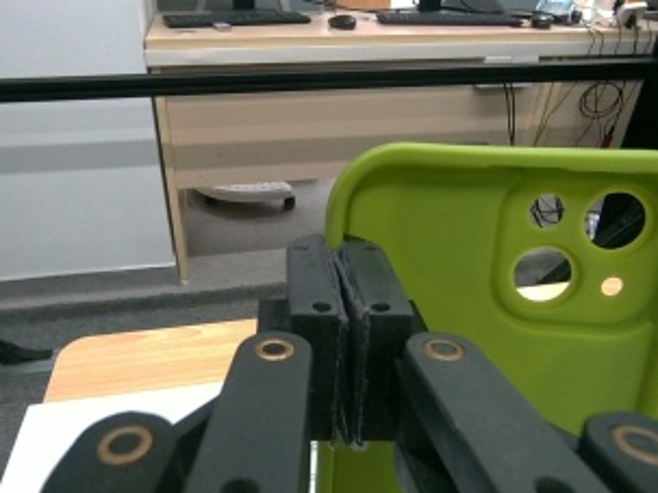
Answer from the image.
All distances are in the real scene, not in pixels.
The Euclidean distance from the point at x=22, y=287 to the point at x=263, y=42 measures 1014 millimetres.
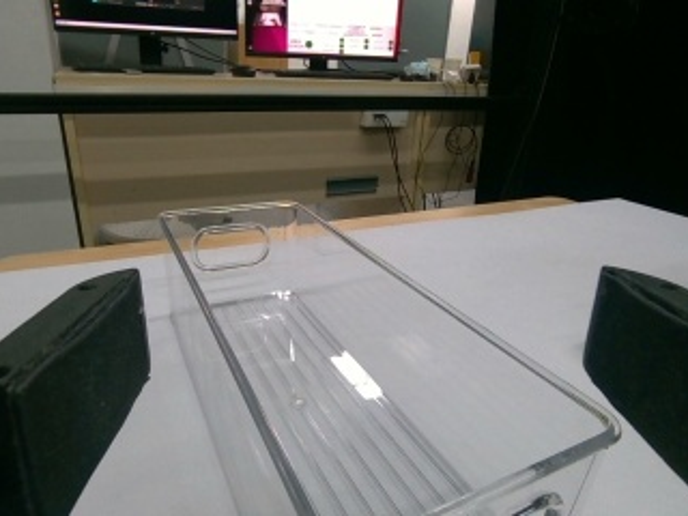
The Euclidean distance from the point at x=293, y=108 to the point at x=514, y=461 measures 1096 millimetres.
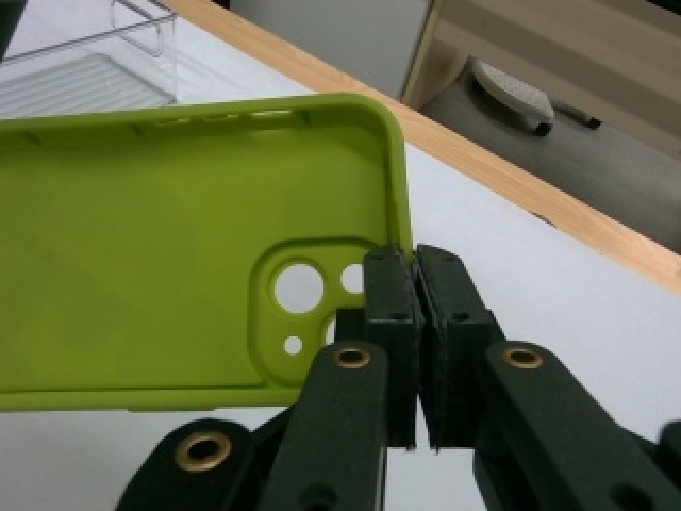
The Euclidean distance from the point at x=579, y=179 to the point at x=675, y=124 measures 469 millimetres.
